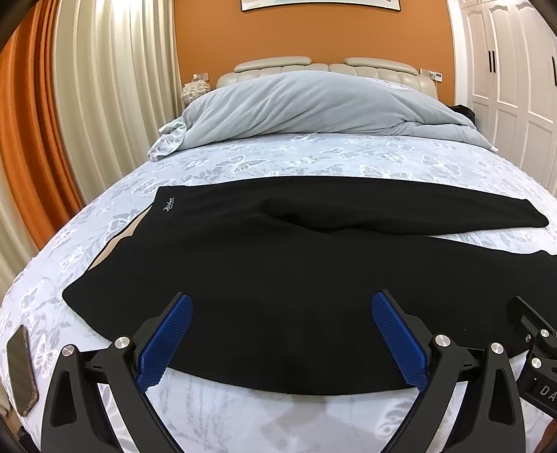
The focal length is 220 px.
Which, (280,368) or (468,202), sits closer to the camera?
(280,368)

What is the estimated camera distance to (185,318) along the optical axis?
0.340 ft

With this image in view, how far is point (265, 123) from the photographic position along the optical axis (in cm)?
81.1

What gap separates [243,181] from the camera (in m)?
0.42

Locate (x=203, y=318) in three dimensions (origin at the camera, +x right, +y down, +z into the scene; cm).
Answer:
(-7.1, 8.7, 19.3)

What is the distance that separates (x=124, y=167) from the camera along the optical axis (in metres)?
1.32

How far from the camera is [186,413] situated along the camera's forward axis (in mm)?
121

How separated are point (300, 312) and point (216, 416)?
119 mm

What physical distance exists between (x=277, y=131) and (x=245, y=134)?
12.9cm

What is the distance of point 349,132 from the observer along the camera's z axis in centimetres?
82.9

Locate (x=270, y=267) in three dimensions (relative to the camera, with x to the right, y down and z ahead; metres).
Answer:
(-0.008, 0.044, 0.238)

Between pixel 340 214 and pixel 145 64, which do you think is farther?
pixel 145 64

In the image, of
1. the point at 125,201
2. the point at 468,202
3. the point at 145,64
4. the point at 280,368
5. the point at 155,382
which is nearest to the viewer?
the point at 155,382

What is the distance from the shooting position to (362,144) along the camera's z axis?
686 millimetres

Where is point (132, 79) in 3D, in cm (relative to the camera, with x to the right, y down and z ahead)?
(-112.6, -113.0, 117.9)

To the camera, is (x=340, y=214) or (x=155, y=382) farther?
(x=340, y=214)

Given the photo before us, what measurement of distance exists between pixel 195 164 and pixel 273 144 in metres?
0.27

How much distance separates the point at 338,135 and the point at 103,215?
0.83m

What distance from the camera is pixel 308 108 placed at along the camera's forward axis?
0.77m

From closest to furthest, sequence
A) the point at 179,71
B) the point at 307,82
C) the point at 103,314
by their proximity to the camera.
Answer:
1. the point at 103,314
2. the point at 307,82
3. the point at 179,71

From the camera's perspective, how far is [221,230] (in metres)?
0.28

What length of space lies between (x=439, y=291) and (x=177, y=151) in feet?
3.16

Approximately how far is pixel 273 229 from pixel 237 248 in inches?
1.99
